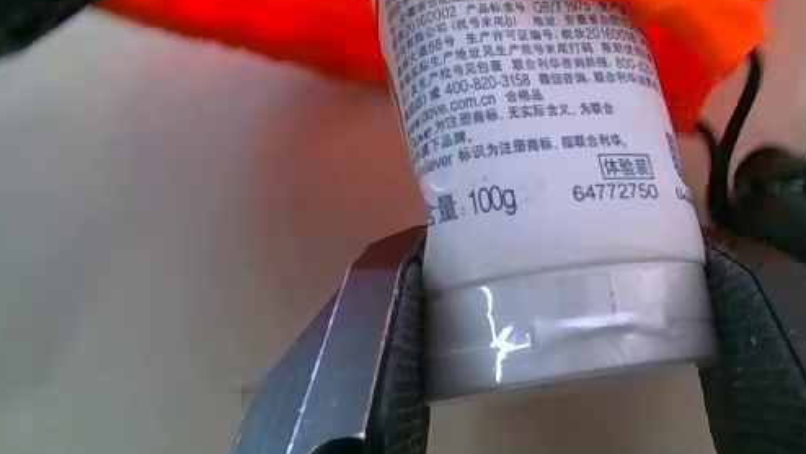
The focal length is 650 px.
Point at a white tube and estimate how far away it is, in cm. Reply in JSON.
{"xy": [529, 131], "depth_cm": 7.9}
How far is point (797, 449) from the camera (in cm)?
6.1
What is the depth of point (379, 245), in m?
0.086
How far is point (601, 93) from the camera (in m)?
0.083
